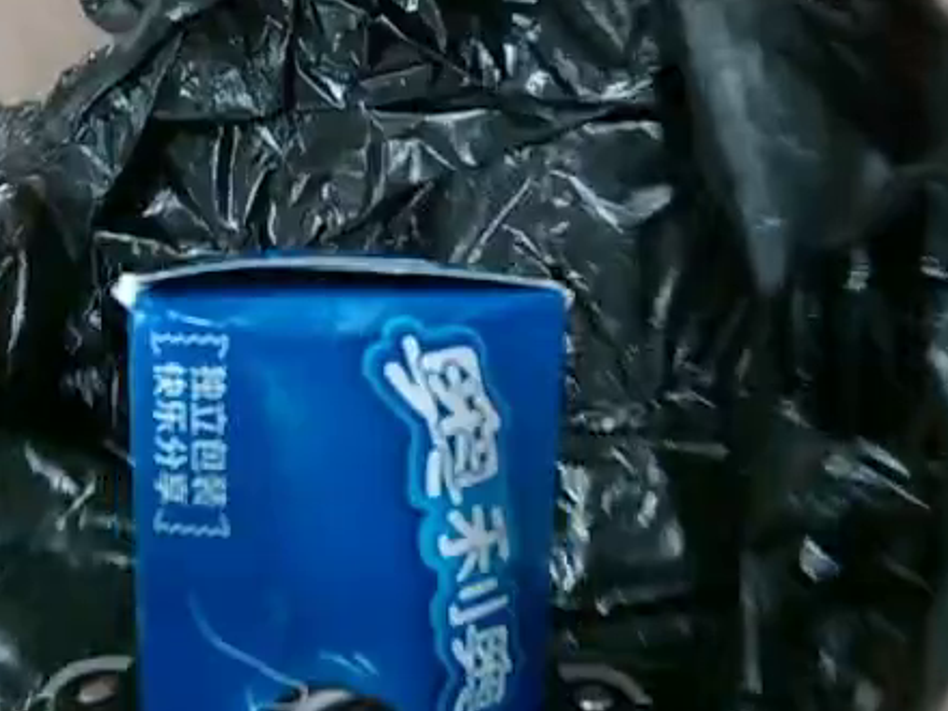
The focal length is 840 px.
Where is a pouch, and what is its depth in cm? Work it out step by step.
Location: (335, 526)
Edges: (136, 552), (548, 552)
Span in the image = 548 - 136 = 412 px
Real span: about 4.4 cm
Depth = focal length * real span / span in the image = 840 * 4.4 / 412 = 9.0 cm
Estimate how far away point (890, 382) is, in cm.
17.4
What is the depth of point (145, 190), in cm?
30.5
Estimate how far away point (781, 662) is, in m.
0.186
